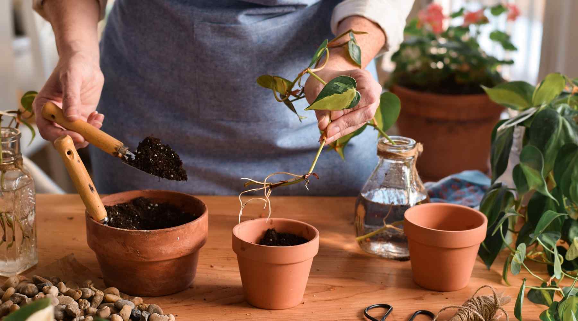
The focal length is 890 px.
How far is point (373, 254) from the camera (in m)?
1.24
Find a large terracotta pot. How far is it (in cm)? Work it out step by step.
Location: (150, 247)
Edges: (99, 261), (207, 232)
Span in the image = √((207 − 99)² + (261 − 232)²) = 112 px
Physical span ≈ 13.8 cm
Distance = focal length × physical span ÷ span in the image = 890 × 13.8 ÷ 112 = 109.7 cm
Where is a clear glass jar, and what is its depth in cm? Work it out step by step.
Location: (389, 199)
Edges: (377, 255), (403, 137)
Span in the image = √((403 − 377)² + (255 − 137)²) = 121 px
Physical span ≈ 16.9 cm
Distance = focal length × physical span ÷ span in the image = 890 × 16.9 ÷ 121 = 124.3 cm
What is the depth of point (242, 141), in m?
1.50
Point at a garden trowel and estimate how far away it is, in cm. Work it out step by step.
Location: (89, 134)
Edges: (42, 107), (161, 177)
Span in the image = √((161 − 42)² + (177 − 107)²) = 138 px
Physical span ≈ 17.6 cm
Distance = focal length × physical span ÷ span in the image = 890 × 17.6 ÷ 138 = 113.5 cm
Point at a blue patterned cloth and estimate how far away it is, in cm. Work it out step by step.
Location: (459, 188)
Edges: (428, 193), (489, 183)
Span in the image = √((489 − 428)² + (193 − 183)²) = 62 px
Physical span ≈ 10.4 cm
Distance = focal length × physical span ÷ span in the image = 890 × 10.4 ÷ 62 = 149.3 cm
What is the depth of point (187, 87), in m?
1.48
